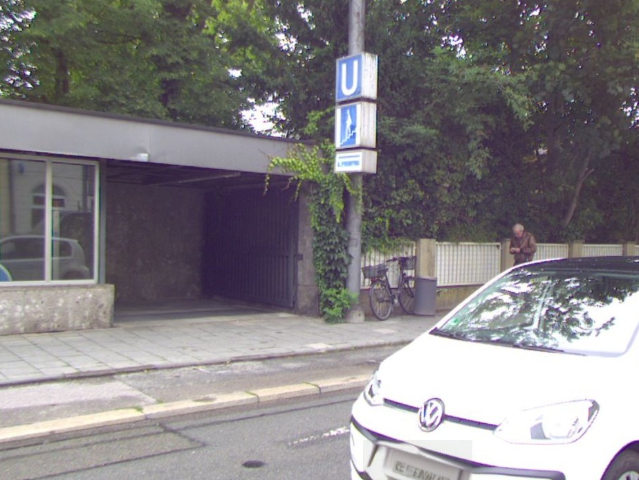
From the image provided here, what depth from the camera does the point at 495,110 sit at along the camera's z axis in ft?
46.9

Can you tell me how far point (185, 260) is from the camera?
15.5 meters

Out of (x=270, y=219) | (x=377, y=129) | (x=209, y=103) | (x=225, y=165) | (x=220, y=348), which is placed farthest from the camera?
(x=209, y=103)

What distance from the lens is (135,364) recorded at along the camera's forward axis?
7.95 m

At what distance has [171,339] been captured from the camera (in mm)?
9818

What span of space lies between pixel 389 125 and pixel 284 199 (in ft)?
7.71

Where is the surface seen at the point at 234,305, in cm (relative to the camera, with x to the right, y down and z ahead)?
(-166, 125, 1361)

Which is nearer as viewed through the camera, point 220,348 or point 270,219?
point 220,348

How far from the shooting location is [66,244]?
13960mm

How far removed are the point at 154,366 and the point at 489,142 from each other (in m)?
9.35

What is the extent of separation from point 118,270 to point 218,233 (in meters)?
2.17

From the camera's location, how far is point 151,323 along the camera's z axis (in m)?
10.8

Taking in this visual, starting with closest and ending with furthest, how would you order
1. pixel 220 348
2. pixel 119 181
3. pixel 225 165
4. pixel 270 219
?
pixel 220 348 < pixel 225 165 < pixel 270 219 < pixel 119 181

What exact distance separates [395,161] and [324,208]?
1944mm

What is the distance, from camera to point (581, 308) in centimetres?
503

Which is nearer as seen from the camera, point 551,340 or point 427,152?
point 551,340

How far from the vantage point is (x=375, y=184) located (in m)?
13.0

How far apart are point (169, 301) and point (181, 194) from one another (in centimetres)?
238

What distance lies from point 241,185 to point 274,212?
155 centimetres

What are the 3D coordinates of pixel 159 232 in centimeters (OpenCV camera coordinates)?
(-344, -16, 1509)

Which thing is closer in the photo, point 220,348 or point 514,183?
point 220,348

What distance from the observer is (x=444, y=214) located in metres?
14.2

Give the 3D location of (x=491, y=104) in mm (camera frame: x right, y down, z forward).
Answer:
(3630, -2754, 14315)
